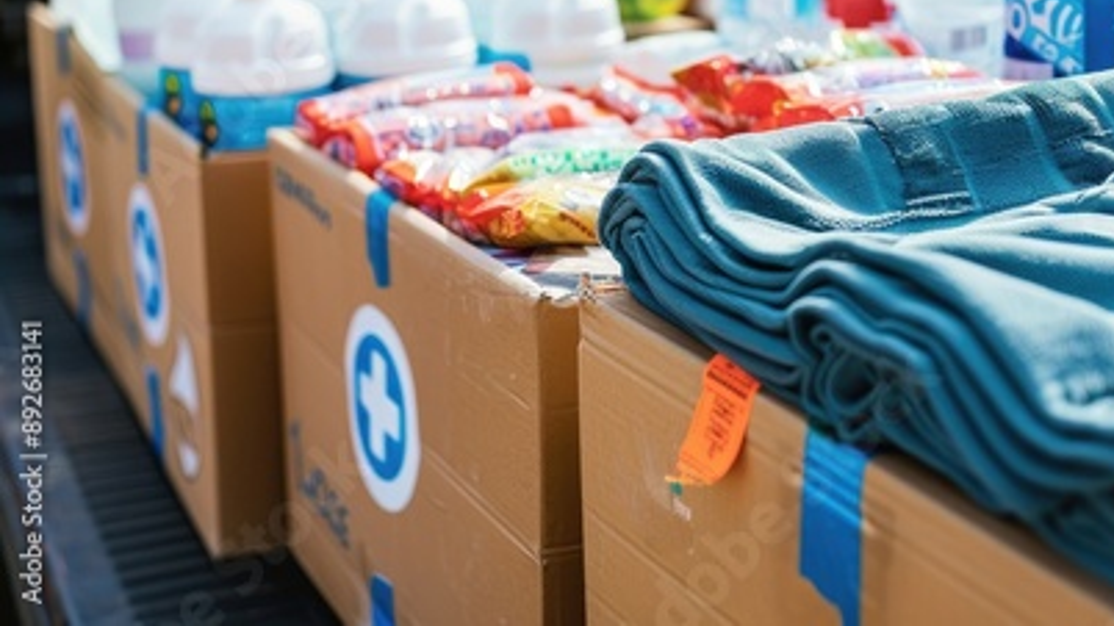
[request] Would point <572, 378> be more than 2 m from the camera in this shot? Answer yes or no.
[reply] no
[request] how far between the red snack wrapper at <405, 95> and the cardboard box at <198, 317>
[reply] ~0.23 m
[request] I want to know how far point <400, 441> is from the camera.
[reply] ~1.59 m
[request] Looking at this photo, would you say point <478, 389> is nearer to the camera than the cardboard box at <198, 317>? Answer yes or no.
[reply] yes
